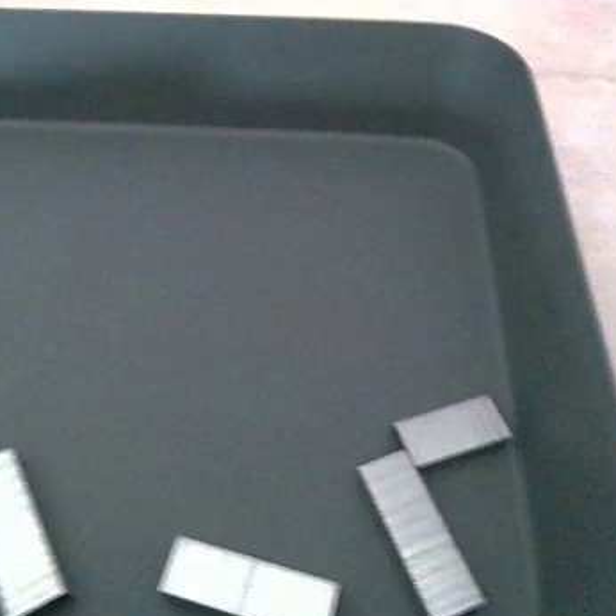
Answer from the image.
Question: For this image, determine the depth of the dark tray at (250,243). Tell me briefly.
Answer: About 9 inches from the camera.

Question: The dark tray at (250,243): left or right of the hand? Answer in a sentence.
Answer: I'd say left.

